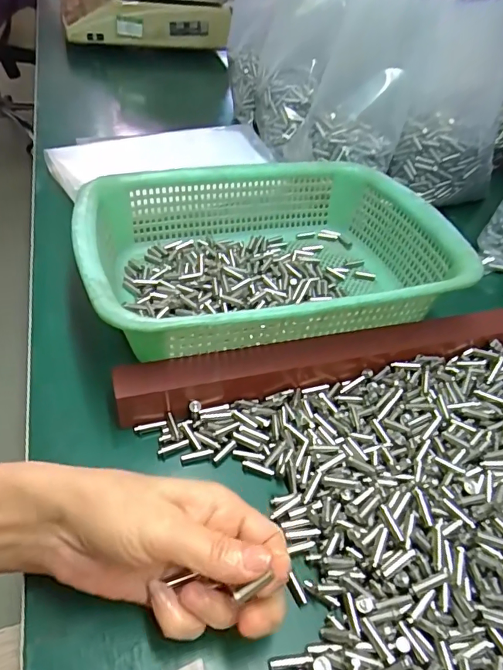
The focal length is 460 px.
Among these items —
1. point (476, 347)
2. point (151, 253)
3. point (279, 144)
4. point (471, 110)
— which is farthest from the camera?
point (279, 144)

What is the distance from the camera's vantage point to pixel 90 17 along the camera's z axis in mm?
875

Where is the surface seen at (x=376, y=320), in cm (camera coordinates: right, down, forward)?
(9.5, -1.1, 35.1)

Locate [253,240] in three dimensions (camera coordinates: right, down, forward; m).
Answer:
(0.002, -0.099, 0.482)

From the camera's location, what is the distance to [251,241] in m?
0.482

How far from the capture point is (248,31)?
71.4 centimetres

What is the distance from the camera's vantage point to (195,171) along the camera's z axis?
446 millimetres

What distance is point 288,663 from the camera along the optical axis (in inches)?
8.93

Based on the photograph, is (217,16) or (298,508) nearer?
(298,508)

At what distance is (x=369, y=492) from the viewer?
0.912 ft

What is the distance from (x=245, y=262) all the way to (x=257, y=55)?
1.402 feet

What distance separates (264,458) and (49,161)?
1.462ft

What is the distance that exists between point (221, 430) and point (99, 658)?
13.9 centimetres

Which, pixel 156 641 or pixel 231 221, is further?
pixel 231 221

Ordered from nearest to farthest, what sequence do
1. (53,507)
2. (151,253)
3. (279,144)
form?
(53,507) → (151,253) → (279,144)

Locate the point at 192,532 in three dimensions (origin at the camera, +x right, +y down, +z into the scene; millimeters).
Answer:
(-26, 87, 204)

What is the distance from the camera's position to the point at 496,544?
9.98 inches

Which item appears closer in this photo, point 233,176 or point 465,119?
point 233,176

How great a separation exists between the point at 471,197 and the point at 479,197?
0.028 meters

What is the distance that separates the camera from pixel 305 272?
0.453 m

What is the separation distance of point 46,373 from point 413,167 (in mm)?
458

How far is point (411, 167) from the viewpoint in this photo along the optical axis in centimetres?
54.8

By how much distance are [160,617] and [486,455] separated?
22.4 cm
